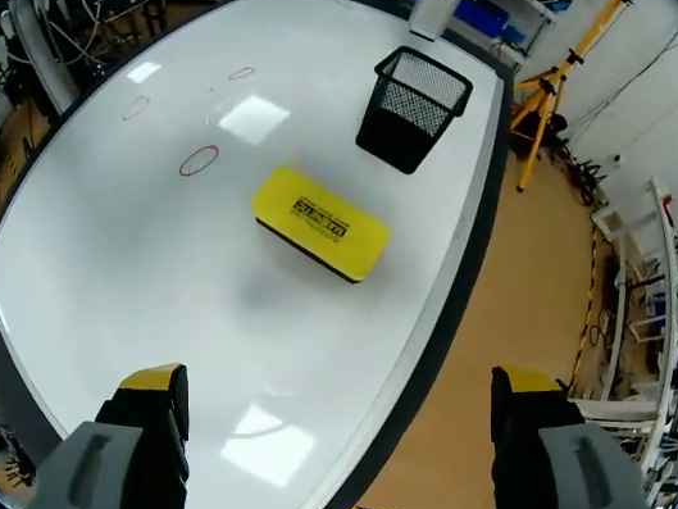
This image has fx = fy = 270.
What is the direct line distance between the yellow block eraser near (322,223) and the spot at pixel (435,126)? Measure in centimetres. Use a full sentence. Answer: A string stretched from the yellow block eraser near (322,223) to the spot at pixel (435,126) would measure 13 centimetres.
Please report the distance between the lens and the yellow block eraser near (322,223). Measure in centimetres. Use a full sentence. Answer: Seen from the camera, the yellow block eraser near (322,223) lies at a depth of 21 centimetres.
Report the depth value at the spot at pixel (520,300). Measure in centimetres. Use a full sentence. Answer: The estimated depth of the spot at pixel (520,300) from the camera is 114 centimetres.
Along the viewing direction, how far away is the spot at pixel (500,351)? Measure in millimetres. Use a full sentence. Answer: The spot at pixel (500,351) appears at a camera distance of 1050 millimetres.
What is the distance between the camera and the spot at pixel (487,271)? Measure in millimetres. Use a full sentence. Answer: The distance between the lens and the spot at pixel (487,271) is 1157 millimetres.
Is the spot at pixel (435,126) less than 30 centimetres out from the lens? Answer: yes
